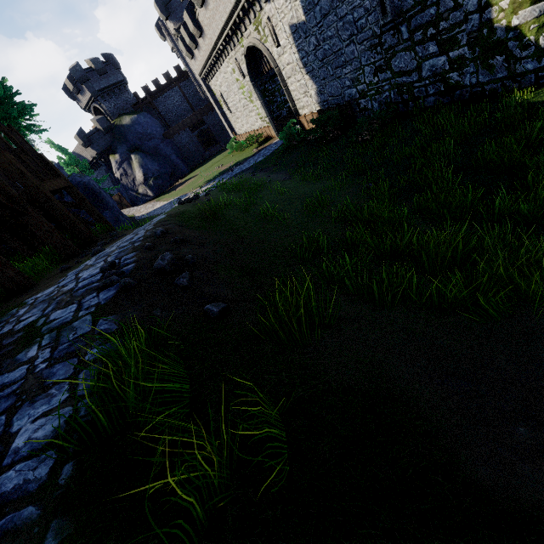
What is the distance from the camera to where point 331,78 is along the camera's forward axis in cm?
1478

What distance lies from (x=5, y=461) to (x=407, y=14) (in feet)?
48.2

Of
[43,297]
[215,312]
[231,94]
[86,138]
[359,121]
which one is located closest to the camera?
[215,312]

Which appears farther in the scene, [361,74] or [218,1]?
[218,1]

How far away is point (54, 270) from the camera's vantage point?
21.4 ft

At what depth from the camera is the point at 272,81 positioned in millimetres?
22906

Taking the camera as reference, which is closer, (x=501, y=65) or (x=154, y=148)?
(x=501, y=65)

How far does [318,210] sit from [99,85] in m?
45.6

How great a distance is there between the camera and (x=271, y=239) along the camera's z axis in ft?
17.8

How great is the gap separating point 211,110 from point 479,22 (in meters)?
38.6

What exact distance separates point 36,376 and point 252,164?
20593 millimetres

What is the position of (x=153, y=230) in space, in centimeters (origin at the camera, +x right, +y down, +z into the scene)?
(-218, -76, 499)

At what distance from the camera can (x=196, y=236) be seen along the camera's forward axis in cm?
504

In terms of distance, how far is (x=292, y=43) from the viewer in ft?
51.3

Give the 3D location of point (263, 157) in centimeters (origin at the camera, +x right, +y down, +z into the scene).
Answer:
(-61, -866, 2059)

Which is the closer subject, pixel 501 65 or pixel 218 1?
pixel 501 65

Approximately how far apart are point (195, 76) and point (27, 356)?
4935 centimetres

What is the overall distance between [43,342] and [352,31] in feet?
51.5

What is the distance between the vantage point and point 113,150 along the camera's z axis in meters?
38.5

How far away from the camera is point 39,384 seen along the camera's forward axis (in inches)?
94.0

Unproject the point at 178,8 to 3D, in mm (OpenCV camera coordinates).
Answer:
(-11164, -31656, 32625)

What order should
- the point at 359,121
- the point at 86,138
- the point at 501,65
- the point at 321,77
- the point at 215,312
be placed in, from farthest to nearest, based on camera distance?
the point at 86,138
the point at 321,77
the point at 359,121
the point at 501,65
the point at 215,312

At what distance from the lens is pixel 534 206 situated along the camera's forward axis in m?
4.40
